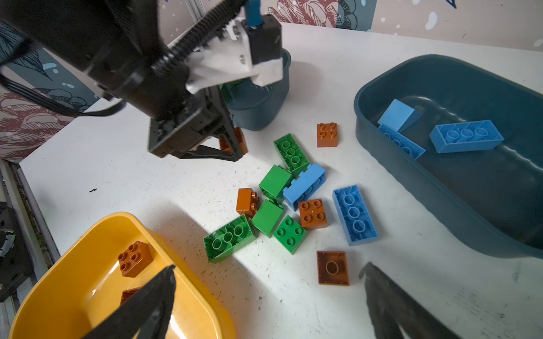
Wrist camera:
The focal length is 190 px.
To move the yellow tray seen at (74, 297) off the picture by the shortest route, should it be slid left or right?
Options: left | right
left
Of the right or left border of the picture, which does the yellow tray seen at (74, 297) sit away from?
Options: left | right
right
